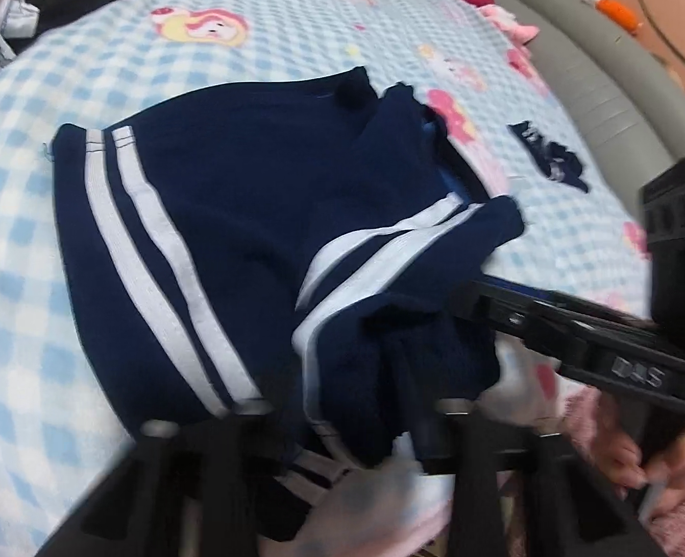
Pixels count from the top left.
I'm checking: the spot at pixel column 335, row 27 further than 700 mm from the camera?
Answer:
No.
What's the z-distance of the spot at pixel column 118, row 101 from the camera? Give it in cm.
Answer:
14 cm.
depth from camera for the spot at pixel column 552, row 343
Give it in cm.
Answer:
9 cm.
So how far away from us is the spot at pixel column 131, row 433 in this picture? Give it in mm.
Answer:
80 mm.
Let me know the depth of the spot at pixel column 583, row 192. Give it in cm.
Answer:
41 cm.
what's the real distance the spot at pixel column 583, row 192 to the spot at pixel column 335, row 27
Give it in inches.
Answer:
19 in.
